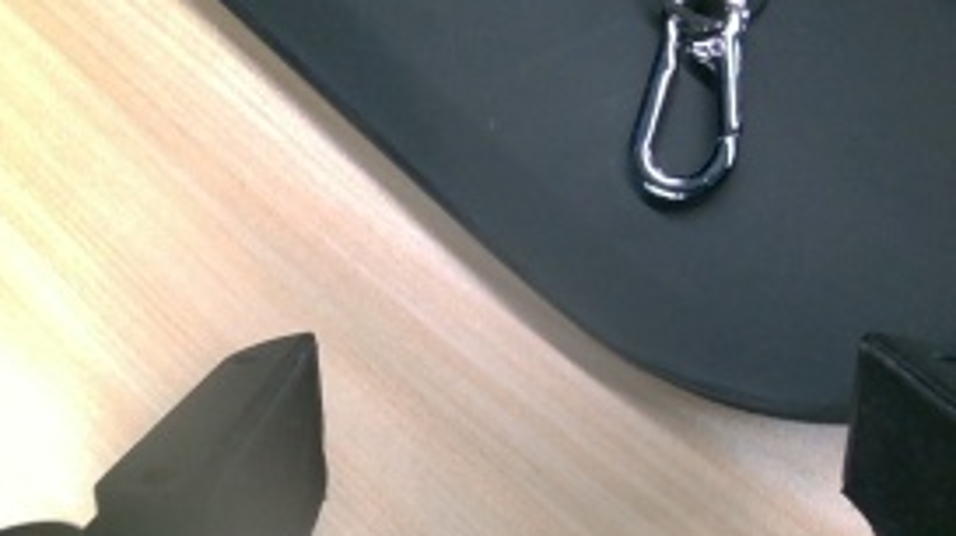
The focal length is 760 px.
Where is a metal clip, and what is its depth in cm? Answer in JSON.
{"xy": [709, 15], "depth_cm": 16.9}
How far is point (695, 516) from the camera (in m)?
0.167
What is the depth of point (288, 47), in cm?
18.0
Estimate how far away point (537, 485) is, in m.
0.171
